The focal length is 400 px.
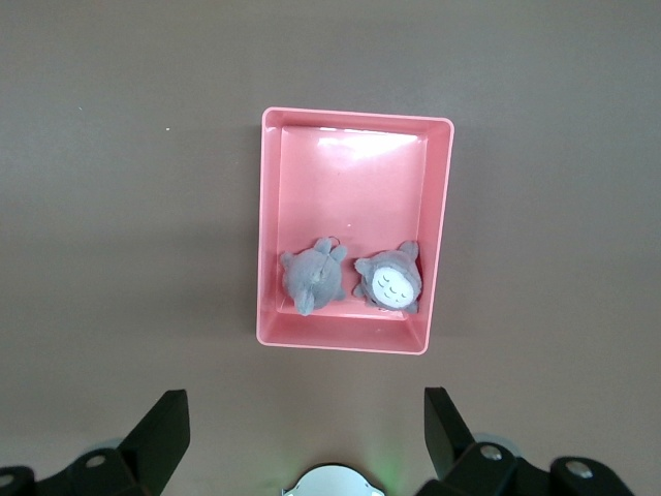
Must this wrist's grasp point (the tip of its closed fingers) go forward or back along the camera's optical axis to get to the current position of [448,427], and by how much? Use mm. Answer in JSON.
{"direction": "back", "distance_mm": 44}

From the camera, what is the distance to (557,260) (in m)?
0.627

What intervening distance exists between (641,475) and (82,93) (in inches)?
44.34

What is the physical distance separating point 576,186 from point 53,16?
0.804m

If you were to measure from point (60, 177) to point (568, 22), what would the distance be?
0.781m

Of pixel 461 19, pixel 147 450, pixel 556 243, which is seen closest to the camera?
pixel 147 450

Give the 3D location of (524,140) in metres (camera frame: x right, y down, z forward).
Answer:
(0.284, -0.163, 0.589)

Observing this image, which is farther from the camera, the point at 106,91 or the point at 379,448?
the point at 379,448

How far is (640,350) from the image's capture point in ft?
2.159

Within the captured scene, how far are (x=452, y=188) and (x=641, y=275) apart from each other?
338mm

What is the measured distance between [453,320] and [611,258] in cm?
26.5

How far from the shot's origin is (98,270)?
644 millimetres

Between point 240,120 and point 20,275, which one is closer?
point 240,120

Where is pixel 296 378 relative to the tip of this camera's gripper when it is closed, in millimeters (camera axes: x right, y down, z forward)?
(-50, 160, 516)

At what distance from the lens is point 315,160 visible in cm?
60.1

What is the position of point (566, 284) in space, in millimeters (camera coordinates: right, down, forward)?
(374, 56, 636)

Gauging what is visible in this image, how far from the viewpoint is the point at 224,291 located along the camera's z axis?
0.649m

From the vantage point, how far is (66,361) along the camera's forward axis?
680mm

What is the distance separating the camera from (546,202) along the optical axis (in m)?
0.608

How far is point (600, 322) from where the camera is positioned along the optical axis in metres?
0.649

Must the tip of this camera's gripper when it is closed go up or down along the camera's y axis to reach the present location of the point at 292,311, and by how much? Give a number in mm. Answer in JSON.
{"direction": "down", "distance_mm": 41}

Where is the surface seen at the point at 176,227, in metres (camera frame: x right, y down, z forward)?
(-0.246, -0.034, 0.627)

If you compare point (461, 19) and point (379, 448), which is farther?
point (379, 448)

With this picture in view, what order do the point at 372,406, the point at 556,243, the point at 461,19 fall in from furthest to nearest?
1. the point at 372,406
2. the point at 556,243
3. the point at 461,19

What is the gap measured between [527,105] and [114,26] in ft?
1.987

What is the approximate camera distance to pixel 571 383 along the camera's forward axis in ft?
2.209

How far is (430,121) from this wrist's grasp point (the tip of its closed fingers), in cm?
42.5
